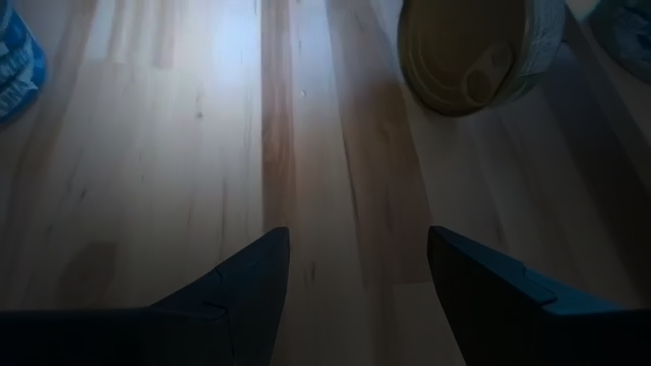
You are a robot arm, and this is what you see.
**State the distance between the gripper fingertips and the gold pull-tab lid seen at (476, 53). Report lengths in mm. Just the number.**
120

